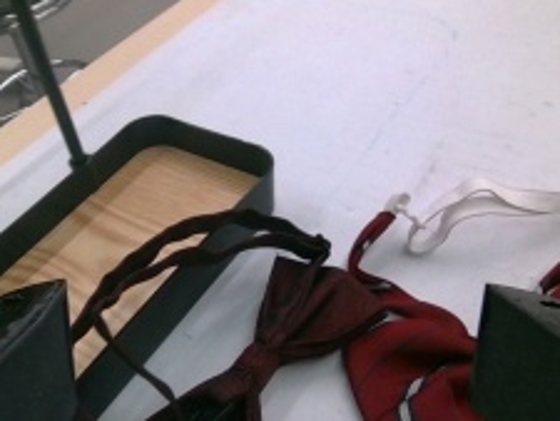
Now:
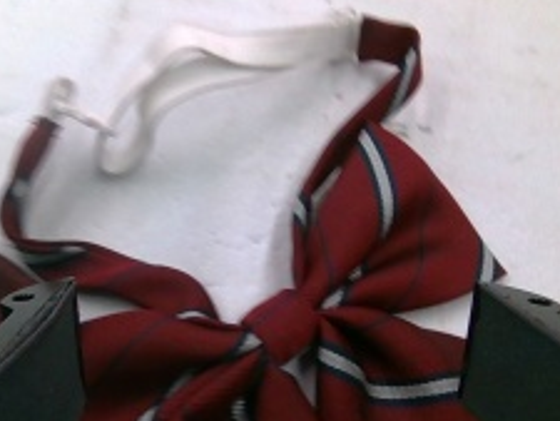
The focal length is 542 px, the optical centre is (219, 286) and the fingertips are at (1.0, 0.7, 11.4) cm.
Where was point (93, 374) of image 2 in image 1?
[388, 349]
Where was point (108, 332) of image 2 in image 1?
[405, 326]
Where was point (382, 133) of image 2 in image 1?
out of view
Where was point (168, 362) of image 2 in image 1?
[438, 351]
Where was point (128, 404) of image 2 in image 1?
[408, 370]
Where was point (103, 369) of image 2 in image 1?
[395, 348]
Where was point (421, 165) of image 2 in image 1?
out of view
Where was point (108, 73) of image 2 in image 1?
[420, 198]
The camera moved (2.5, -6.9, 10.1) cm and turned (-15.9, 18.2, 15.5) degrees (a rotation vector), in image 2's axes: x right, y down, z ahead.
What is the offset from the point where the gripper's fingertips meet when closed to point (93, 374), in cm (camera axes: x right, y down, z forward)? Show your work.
Same point in image 1: (388, 349)
Lens distortion: small
Without the rotation = (388, 349) rotated by (15.9, -18.2, -15.5) degrees = (203, 175)
Shift in y = 175 − 374 = -199 px
Pixels from centre = 175 − 286 = -111 px
Depth = (focal length × move down − pixels from centre × move ahead) / shift = (542 × (-6.9) − (-111) × 10.1) / (-199) = (-3739.8 − (-1121.1)) / (-199) = -2618.7 / (-199) = 13.2 cm
Right of the camera = (x − centre x) × depth / focal length = (93 − 219) × 13.2 / 542 = -3.1 cm
Down from the camera = (y − centre y) × depth / focal length = (374 − 286) × 13.2 / 542 = 2.1 cm
From the fingertips = (right, down, depth) − fingertips = (-3.1, 2.1, 13.2) − (1.0, 0.7, 11.4) = (-4.1, 1.4, 1.8) cm
Is that point where the fingertips would close? no
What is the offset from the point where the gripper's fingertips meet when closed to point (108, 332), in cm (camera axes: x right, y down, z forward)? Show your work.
Same point in image 1: (405, 326)
Lens distortion: small
Without the rotation = (405, 326) rotated by (15.9, -18.2, -15.5) degrees = (213, 149)
Shift in y = 149 − 332 = -183 px
Pixels from centre = 149 − 286 = -137 px
Depth = (focal length × move down − pixels from centre × move ahead) / shift = (542 × (-6.9) − (-137) × 10.1) / (-183) = (-3739.8 − (-1383.7)) / (-183) = -2356.1 / (-183) = 12.9 cm
Right of the camera = (x − centre x) × depth / focal length = (108 − 219) × 12.9 / 542 = -2.6 cm
Down from the camera = (y − centre y) × depth / focal length = (332 − 286) × 12.9 / 542 = 1.1 cm
From the fingertips = (right, down, depth) − fingertips = (-2.6, 1.1, 12.9) − (1.0, 0.7, 11.4) = (-3.6, 0.4, 1.5) cm
Is that point where the fingertips would close? maybe
